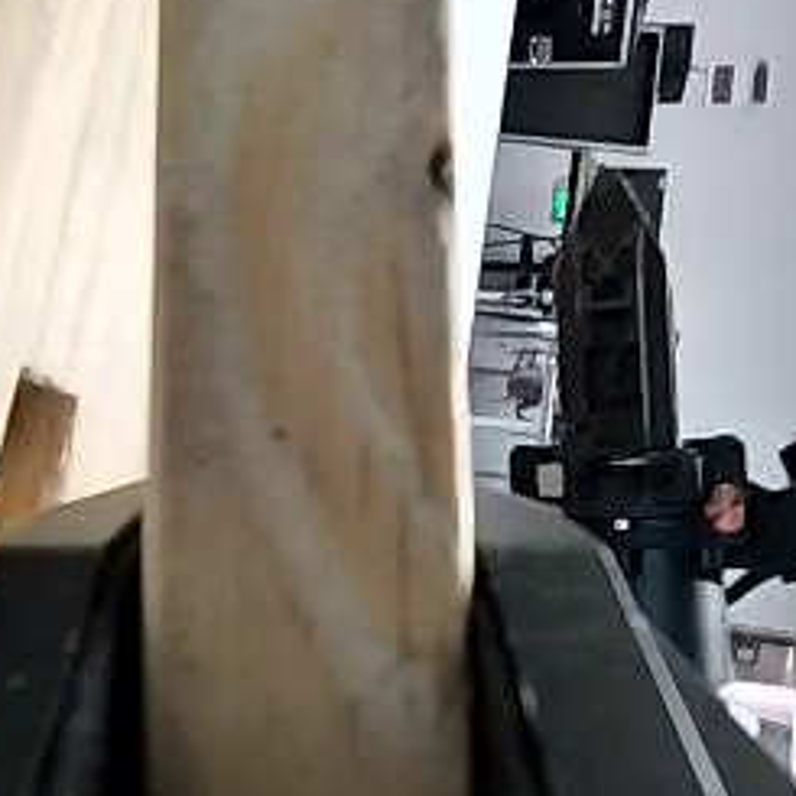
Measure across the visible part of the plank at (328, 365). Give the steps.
True size ≈ 2.0 cm
Edge pixels: (158, 367), (457, 365)
Apparent size = √((457 - 158)² + (367 - 365)²) = 299 px
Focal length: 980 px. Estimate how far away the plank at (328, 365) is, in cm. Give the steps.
Depth = focal length × true size / apparent size = 980 × 2.0 / 299 = 6.6 cm
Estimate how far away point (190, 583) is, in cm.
6.4
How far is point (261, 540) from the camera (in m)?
0.064
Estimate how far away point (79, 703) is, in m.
0.057
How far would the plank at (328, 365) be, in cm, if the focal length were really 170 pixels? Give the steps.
Depth = focal length × true size / apparent size = 170 × 2.0 / 299 = 1.1 cm
